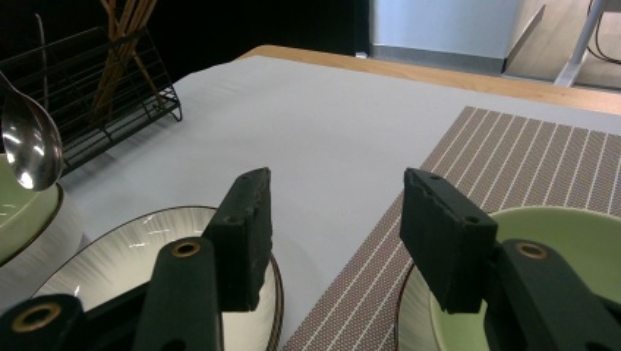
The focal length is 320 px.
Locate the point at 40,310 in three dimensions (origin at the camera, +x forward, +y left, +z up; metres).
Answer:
(0.053, 0.045, -0.023)

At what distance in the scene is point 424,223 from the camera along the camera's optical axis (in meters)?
0.086

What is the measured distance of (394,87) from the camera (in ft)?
1.394

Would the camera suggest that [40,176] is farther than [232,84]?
No

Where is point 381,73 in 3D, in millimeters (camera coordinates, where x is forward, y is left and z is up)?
(491, -111, 156)

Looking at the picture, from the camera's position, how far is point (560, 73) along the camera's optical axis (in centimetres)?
146.8

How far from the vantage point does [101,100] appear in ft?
1.342

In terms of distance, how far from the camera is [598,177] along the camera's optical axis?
261mm

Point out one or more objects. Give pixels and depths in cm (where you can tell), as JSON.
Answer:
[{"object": "wire rack", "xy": [79, 88]}, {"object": "placemat", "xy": [514, 155], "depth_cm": 29.5}, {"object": "ribbed plate", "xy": [125, 256], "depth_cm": 25.6}, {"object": "green bowl", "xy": [571, 242], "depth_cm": 16.5}, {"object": "chopsticks", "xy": [122, 35], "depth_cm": 36.4}, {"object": "polished spoon", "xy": [30, 142], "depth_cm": 15.9}]

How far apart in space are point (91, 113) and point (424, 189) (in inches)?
18.12

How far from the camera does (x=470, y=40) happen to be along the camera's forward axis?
159.6 centimetres

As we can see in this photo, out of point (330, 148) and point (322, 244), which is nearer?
point (322, 244)

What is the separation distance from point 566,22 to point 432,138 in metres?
2.245

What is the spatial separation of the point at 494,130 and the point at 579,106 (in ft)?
0.399

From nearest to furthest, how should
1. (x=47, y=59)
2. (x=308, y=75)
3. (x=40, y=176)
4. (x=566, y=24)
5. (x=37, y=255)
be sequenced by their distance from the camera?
1. (x=40, y=176)
2. (x=37, y=255)
3. (x=47, y=59)
4. (x=308, y=75)
5. (x=566, y=24)

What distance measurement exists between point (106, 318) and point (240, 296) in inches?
1.05

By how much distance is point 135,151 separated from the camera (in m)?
0.418

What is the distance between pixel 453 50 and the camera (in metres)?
1.680
